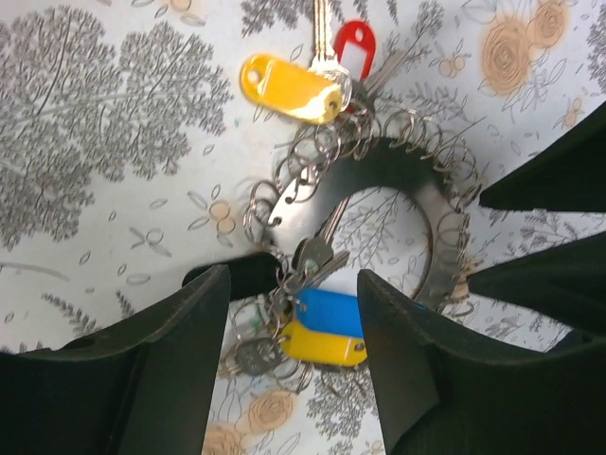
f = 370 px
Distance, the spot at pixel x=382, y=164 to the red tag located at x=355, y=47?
About 0.061 m.
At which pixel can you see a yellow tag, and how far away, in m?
x=289, y=86, 0.168 m
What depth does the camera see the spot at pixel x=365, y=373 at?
About 0.232 m.
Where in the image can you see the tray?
I can't spot any tray.
